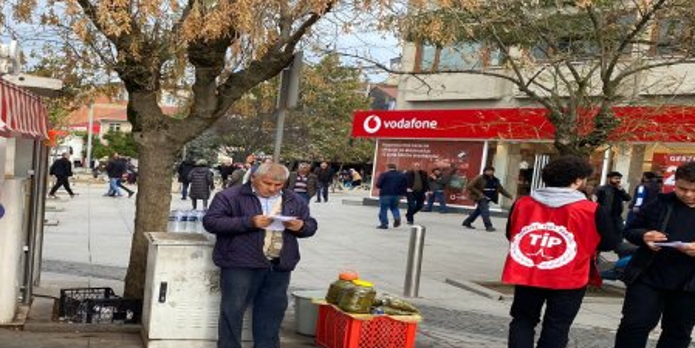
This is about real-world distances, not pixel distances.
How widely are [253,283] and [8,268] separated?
2197 mm

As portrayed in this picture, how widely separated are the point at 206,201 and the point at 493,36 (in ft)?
37.0

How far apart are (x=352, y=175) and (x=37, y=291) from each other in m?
35.5

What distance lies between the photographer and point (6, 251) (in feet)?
21.4

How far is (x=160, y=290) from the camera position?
6.17 metres

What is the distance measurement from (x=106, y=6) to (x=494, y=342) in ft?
14.8

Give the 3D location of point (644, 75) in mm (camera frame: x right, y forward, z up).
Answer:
(4493, 13771, 1500)

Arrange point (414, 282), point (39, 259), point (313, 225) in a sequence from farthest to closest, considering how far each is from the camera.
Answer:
point (414, 282), point (39, 259), point (313, 225)

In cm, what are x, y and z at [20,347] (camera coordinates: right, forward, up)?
(-246, 601, -131)

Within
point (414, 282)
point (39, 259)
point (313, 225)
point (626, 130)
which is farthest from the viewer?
point (626, 130)

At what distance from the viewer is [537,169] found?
87.9 ft

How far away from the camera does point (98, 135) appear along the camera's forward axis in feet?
237

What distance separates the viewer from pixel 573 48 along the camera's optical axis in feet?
40.0

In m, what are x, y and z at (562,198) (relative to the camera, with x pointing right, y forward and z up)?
(1.41, 5.86, -0.17)

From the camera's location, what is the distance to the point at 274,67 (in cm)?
723

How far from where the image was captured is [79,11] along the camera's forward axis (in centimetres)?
672

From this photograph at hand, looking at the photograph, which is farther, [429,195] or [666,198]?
[429,195]

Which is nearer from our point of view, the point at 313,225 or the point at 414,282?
the point at 313,225

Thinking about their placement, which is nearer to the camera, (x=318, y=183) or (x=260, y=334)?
(x=260, y=334)

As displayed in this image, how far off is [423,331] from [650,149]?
1684cm

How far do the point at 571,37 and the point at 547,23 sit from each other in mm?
698

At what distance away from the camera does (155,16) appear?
636cm

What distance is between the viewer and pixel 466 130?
2804 centimetres
